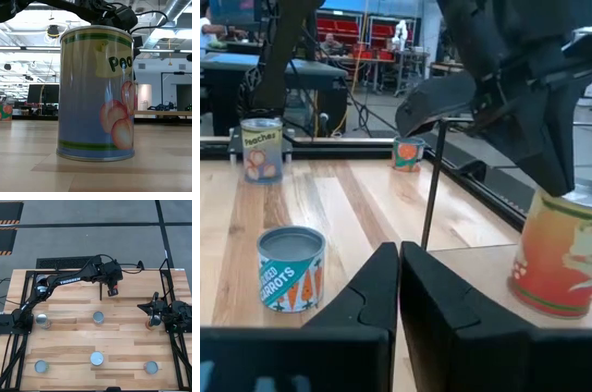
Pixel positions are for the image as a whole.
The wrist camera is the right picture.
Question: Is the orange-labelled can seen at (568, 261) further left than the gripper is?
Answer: No

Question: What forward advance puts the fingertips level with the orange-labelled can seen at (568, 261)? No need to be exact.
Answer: 0.14 m or so.

